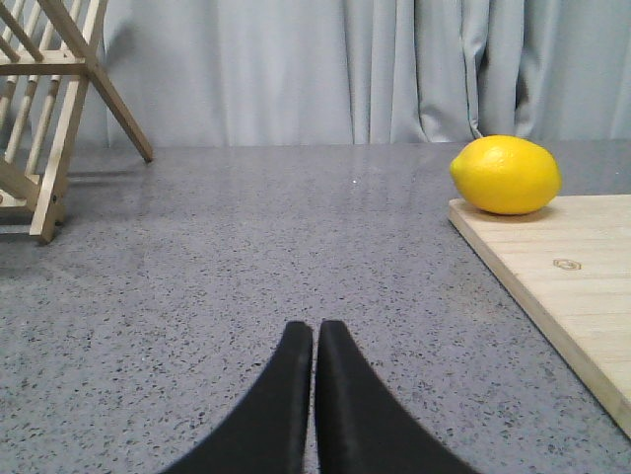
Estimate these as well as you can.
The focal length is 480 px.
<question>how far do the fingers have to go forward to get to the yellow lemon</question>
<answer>264 millimeters.</answer>
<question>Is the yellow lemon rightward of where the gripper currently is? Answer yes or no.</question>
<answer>Yes.</answer>
